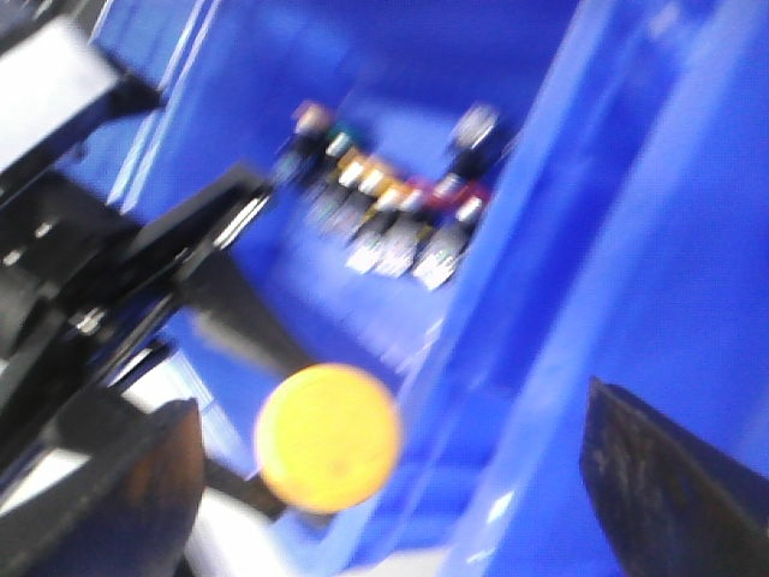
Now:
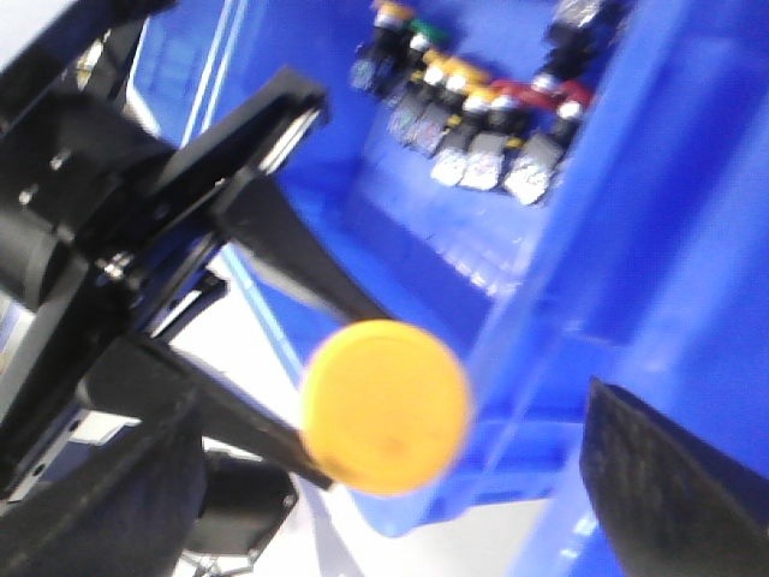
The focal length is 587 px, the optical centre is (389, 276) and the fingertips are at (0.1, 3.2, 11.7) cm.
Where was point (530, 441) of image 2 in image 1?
[440, 490]
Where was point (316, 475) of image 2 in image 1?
[267, 504]
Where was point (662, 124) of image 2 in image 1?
[545, 217]
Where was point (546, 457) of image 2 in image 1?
[455, 508]
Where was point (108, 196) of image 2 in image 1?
[91, 258]
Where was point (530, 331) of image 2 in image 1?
[442, 387]
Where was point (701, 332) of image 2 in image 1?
[580, 371]
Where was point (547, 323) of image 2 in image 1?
[455, 381]
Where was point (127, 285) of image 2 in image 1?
[97, 338]
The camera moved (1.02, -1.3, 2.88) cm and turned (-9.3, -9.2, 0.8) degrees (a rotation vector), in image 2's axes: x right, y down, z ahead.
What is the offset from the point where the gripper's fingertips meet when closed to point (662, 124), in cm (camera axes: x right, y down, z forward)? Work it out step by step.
Match in image 1: (545, 217)
Lens distortion: small, but the shift is too small to rely on once the turn is undone
Estimated depth ~ 18.4 cm
Right of the camera = (x - centre x) * depth / focal length = (662 - 389) * 18.4 / 587 = 8.6 cm
Down from the camera = (y - centre y) * depth / focal length = (124 - 276) * 18.4 / 587 = -4.8 cm
Offset = (right, down, depth) - fingertips = (8.6, -4.8, 18.4) - (0.1, 3.2, 11.7) = (8.5, -8.0, 6.7) cm
Is that point where the fingertips would close? no
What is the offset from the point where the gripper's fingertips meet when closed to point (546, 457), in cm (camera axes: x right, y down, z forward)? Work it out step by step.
Match in image 1: (455, 508)
Lens distortion: small
With the camera's turn undone = (455, 508) rotated by (9.3, 9.2, -0.8) degrees = (550, 407)
Shift in y = 407 - 457 = -50 px
Pixels from centre = 407 - 276 = 131 px
Depth = (focal length * move down - pixels from centre * move ahead) / shift = (587 * (-1.3) - 131 * 2.88) / (-50) = (-763.1 - 377.28) / (-50) = -1140.38 / (-50) = 22.8 cm
Right of the camera = (x - centre x) * depth / focal length = (546 - 389) * 22.8 / 587 = 6.1 cm
Down from the camera = (y - centre y) * depth / focal length = (457 - 276) * 22.8 / 587 = 7.0 cm
Offset = (right, down, depth) - fingertips = (6.1, 7.0, 22.8) - (0.1, 3.2, 11.7) = (6.0, 3.8, 11.1) cm
Is that point where the fingertips would close? no
